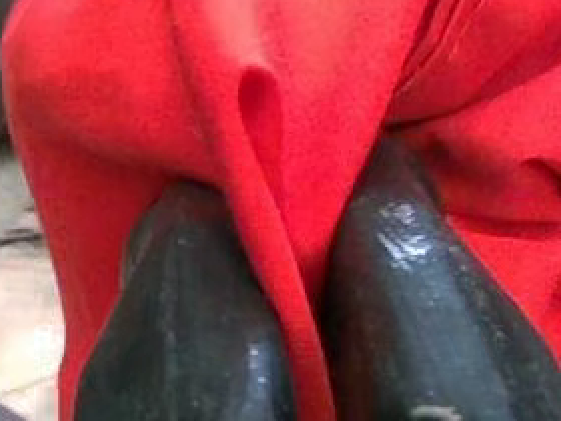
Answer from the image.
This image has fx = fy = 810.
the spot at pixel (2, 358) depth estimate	93.2 cm
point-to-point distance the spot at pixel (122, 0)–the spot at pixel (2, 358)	93.3 cm
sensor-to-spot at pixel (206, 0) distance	7.0 cm
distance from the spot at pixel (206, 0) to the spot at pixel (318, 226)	2.2 cm
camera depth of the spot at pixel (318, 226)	6.9 cm
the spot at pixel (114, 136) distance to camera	7.8 cm
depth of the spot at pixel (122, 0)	7.6 cm
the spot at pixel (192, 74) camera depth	6.8 cm
